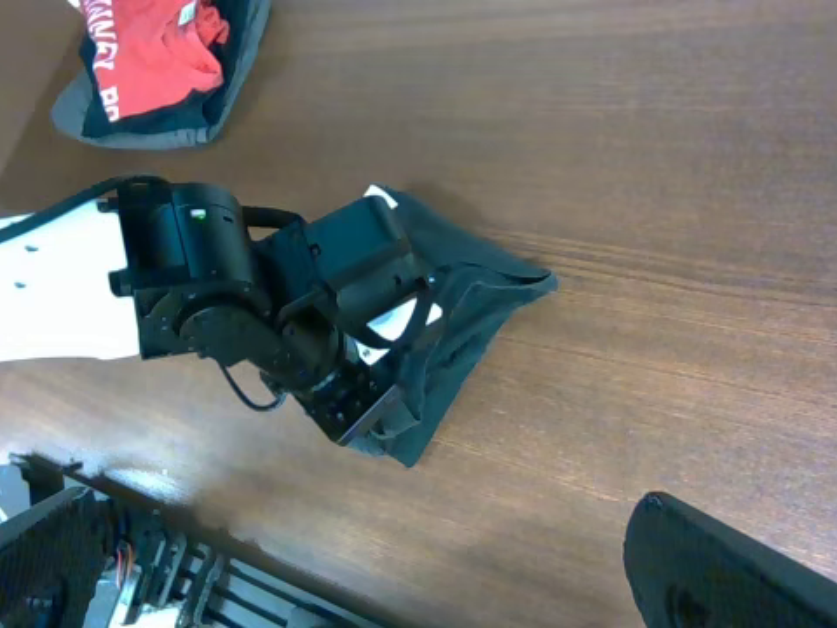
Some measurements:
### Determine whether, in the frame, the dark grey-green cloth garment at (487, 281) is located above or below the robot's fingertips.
above

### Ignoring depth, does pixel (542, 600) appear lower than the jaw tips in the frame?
yes

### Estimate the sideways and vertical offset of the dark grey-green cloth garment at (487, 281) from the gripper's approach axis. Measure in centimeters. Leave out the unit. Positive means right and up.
[10.4, -11.0]

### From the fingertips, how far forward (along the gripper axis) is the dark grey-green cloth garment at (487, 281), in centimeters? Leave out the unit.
39.1

